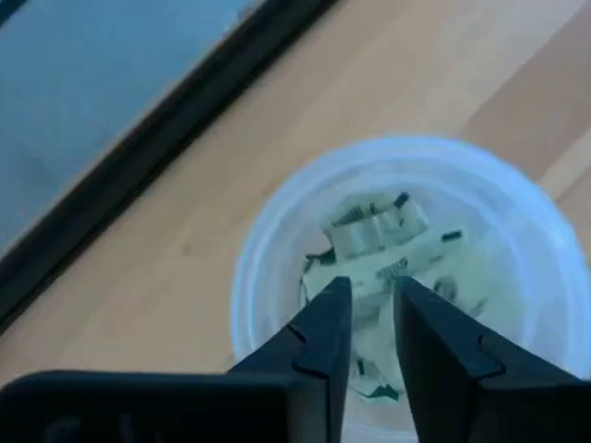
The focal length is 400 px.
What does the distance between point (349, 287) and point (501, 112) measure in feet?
0.514

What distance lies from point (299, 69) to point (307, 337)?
0.184 metres

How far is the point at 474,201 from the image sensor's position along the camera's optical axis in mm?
128

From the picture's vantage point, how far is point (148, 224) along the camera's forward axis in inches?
8.78

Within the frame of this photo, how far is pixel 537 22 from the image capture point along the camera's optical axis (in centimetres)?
20.3

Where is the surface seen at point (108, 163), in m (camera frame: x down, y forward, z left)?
(-0.031, 0.215, 0.097)

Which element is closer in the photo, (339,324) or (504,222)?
(339,324)

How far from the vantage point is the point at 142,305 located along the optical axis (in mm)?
218

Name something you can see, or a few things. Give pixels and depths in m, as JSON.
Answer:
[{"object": "black frame rail", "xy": [137, 160], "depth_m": 0.217}]

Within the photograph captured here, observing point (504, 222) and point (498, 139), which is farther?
point (498, 139)

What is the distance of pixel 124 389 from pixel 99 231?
0.212 m

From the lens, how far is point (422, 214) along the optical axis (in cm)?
13.2

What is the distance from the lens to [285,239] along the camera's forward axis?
0.133 meters

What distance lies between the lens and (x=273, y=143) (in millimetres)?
217

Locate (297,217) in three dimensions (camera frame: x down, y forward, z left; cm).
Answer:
(-0.1, 13.1, -0.1)

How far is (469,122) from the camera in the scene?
0.662 feet

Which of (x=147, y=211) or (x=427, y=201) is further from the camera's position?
(x=147, y=211)

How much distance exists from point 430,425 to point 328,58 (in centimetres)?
19.4
